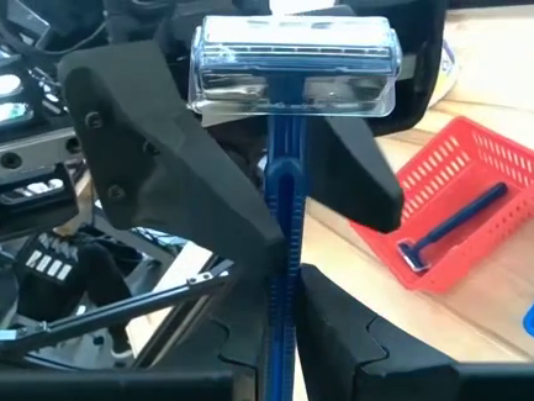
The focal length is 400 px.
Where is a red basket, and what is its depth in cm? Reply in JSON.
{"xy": [458, 204], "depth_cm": 40.8}
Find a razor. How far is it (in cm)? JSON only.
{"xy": [289, 74], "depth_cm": 8.0}
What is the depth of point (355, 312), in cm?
7.9
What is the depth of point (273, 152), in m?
0.093
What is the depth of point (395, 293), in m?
0.414
